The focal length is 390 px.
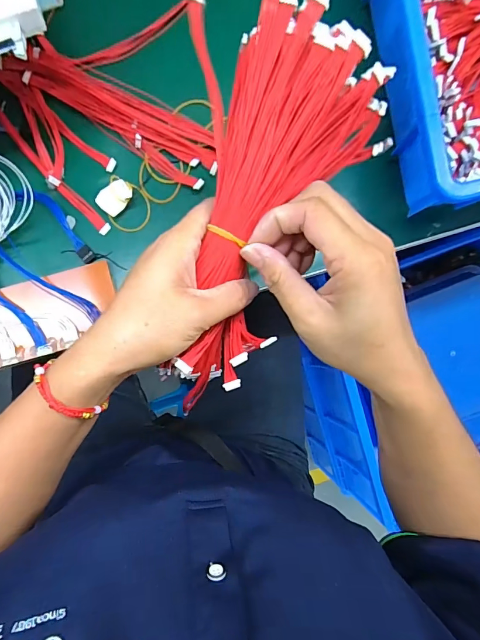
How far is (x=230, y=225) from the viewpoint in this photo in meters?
0.261

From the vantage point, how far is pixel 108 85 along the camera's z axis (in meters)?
0.401

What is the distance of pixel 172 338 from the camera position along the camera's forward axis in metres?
0.239

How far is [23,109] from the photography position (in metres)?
0.384

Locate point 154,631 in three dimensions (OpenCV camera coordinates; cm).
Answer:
(-4.2, 15.6, 16.9)

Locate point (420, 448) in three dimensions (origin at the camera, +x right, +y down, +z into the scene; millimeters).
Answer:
(136, 100, 300)

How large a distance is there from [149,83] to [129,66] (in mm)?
23

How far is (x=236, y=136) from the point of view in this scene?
0.257 m

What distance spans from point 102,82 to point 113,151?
63 mm

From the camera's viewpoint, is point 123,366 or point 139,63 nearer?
point 123,366

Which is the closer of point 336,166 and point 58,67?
point 336,166

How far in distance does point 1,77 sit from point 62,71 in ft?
0.185

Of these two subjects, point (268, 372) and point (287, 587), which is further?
point (268, 372)

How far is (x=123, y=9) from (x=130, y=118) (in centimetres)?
12.8

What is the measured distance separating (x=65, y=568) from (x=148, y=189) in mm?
335

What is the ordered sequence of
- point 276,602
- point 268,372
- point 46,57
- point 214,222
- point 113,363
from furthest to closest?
1. point 268,372
2. point 46,57
3. point 214,222
4. point 113,363
5. point 276,602

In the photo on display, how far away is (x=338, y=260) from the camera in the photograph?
23.4 centimetres

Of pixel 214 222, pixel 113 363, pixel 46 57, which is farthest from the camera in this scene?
pixel 46 57

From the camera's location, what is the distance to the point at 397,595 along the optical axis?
0.224 m

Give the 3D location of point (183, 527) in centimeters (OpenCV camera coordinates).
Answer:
(-3.5, 13.1, 22.5)

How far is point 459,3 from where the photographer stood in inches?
15.47

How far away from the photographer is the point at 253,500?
0.252m
